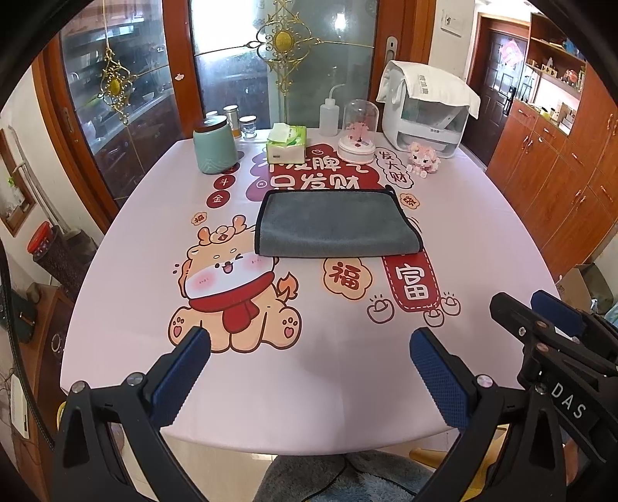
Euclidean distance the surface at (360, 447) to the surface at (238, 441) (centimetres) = 15.5
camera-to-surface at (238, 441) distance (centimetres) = 23.1
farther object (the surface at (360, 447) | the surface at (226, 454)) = surface at (226, 454)
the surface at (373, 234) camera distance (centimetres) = 42.2
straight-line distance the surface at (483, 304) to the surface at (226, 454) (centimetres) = 107.3
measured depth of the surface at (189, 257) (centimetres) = 40.2
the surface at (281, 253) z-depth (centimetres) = 39.1
